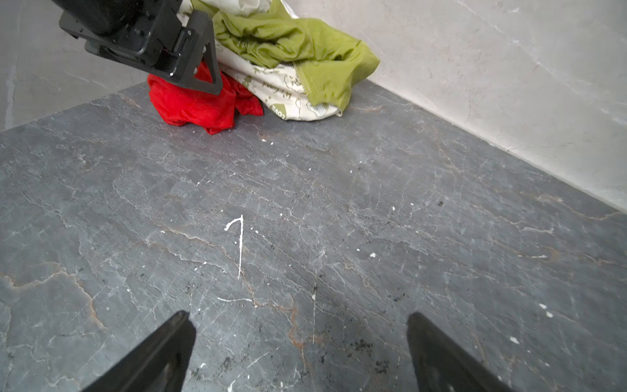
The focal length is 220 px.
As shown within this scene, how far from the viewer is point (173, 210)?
10.15 inches

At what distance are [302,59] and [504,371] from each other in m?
0.38

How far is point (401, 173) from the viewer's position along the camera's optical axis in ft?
1.01

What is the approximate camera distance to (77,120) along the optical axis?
1.117 ft

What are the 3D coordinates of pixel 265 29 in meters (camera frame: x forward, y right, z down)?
(0.274, -0.043, -0.195)

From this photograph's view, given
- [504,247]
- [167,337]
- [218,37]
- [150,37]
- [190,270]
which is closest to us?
[167,337]

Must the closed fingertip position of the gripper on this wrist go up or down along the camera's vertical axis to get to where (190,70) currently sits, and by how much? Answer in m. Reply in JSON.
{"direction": "up", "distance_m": 0.163}

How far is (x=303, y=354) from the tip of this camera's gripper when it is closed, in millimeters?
120

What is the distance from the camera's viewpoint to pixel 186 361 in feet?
0.28

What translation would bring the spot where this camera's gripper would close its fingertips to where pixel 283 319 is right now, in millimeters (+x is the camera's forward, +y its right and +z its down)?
(106, -13, 56)

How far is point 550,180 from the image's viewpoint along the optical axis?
31.5 centimetres

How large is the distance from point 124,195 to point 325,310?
0.870 ft

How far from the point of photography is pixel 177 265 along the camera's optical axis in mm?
223

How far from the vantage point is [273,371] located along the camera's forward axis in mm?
179

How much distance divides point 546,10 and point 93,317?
593mm

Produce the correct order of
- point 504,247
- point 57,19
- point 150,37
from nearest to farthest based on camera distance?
point 150,37 < point 504,247 < point 57,19

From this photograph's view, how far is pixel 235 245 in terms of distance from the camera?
0.781 feet

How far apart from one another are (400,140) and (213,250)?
30.9 centimetres

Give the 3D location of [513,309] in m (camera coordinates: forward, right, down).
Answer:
(0.215, 0.210, 0.104)

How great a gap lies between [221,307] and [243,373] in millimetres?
53

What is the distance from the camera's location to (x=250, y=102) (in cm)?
34.4

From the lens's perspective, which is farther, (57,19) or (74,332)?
(57,19)

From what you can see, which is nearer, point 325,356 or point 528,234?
point 325,356

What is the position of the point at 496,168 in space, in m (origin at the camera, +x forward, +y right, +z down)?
(0.323, 0.291, -0.037)

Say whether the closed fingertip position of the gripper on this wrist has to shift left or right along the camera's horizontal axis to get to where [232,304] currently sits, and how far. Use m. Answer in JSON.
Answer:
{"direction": "left", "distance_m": 0.062}

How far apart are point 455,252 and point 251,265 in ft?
0.74

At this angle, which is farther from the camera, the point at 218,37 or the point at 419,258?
the point at 218,37
